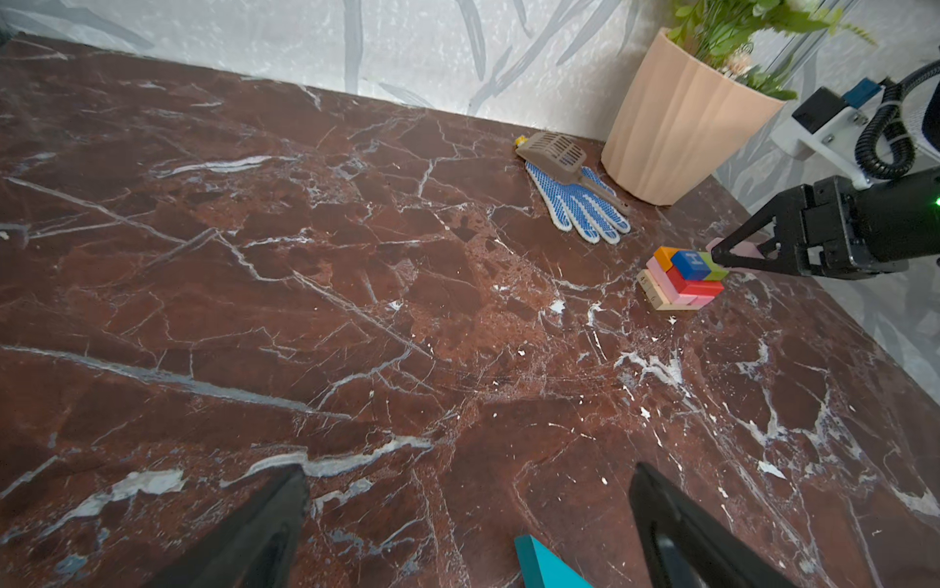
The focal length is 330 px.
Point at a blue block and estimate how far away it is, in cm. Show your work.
Pixel: (690, 264)
Edge pixels: (679, 251), (702, 279)
Apparent span = √((702 − 679)² + (279 − 251)²) = 36 px
Real span ≈ 3.9 cm
Distance = focal length × real span ÷ apparent span = 330 × 3.9 ÷ 36 = 35.8 cm
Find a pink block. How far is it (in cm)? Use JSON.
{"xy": [677, 299], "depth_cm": 38.8}
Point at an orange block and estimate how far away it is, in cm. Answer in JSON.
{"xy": [664, 254], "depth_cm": 40.2}
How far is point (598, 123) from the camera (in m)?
0.67
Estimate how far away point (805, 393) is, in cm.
39.2
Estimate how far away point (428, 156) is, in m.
0.45
